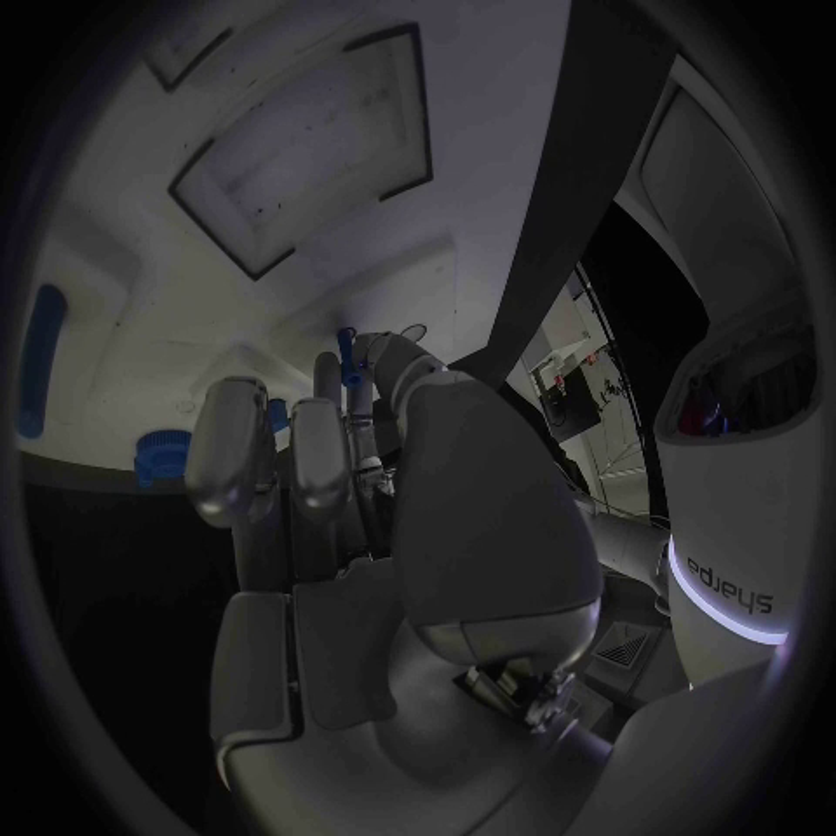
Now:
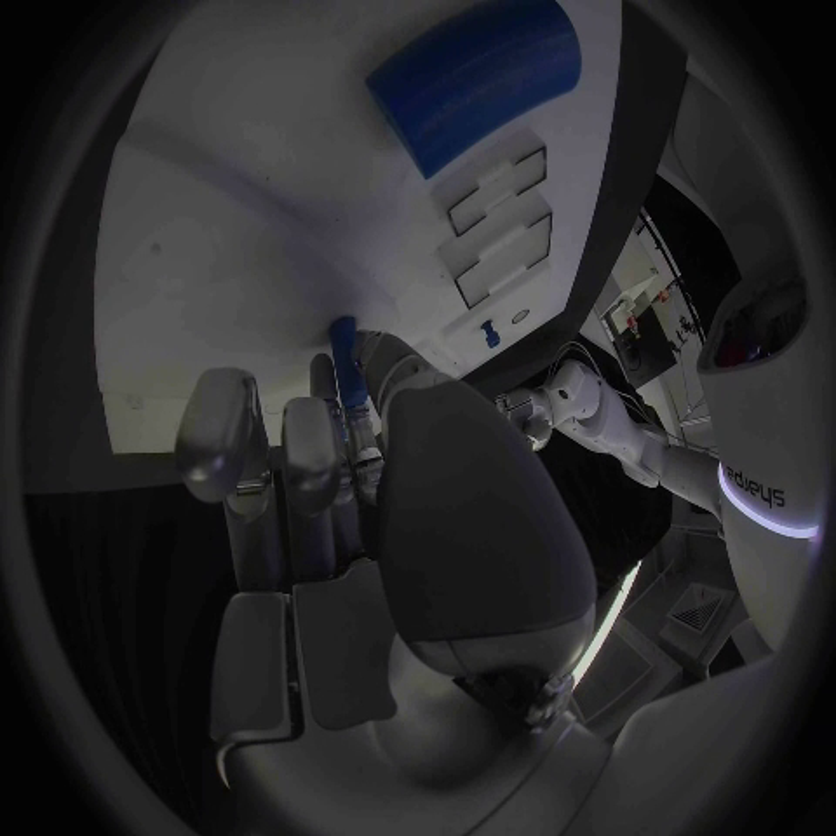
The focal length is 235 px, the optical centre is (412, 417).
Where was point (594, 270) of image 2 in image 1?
[531, 295]
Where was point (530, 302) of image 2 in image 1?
[426, 313]
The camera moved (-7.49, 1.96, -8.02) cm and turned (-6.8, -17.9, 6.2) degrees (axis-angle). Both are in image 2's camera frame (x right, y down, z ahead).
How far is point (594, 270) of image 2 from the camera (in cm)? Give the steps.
Same point in image 1: (531, 295)
Lens distortion: too large to triangulate
Depth by eye: about 22.0 cm
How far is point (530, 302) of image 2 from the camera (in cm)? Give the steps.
Same point in image 1: (426, 313)
Lens distortion: too large to triangulate
Depth by eye: about 21.5 cm
